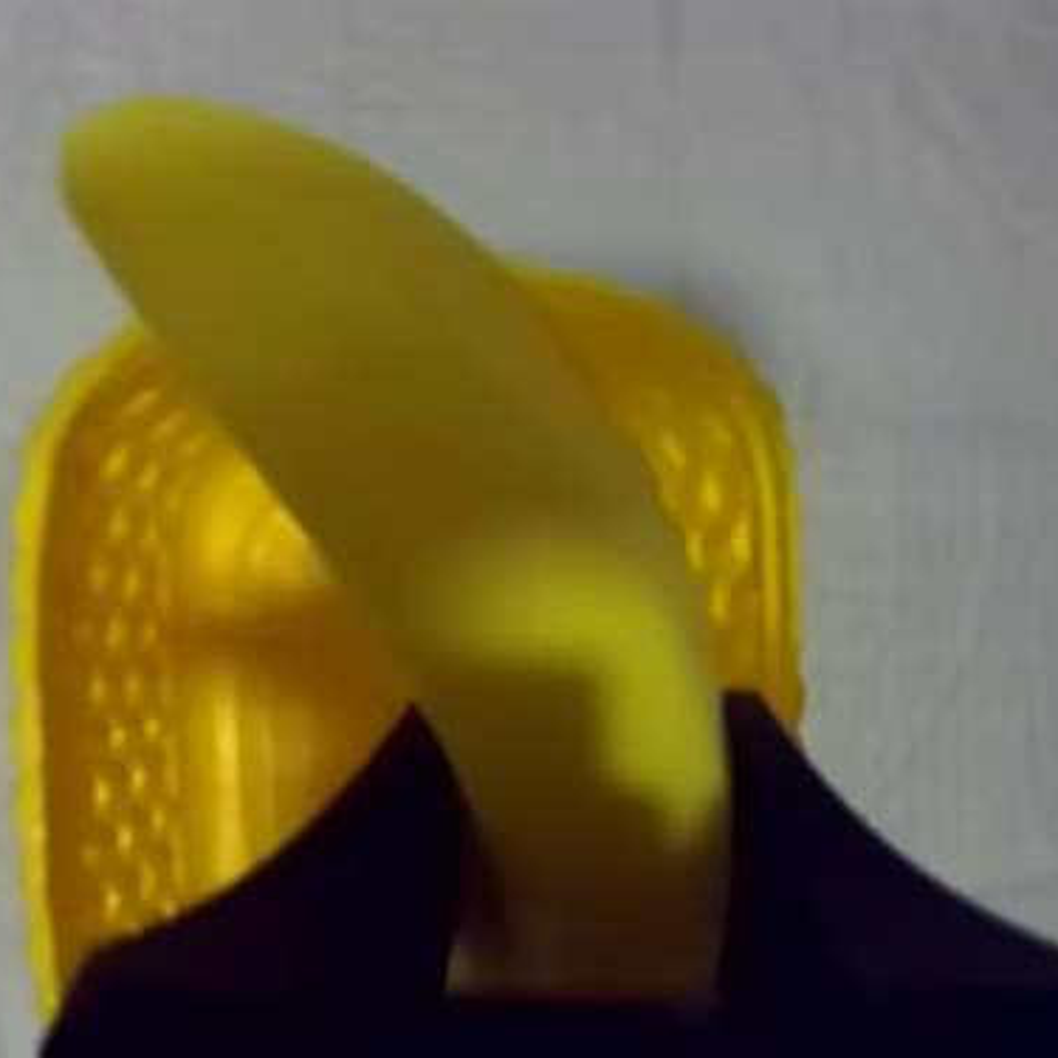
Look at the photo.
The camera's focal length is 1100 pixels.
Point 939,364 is 0.0 cm above the table.
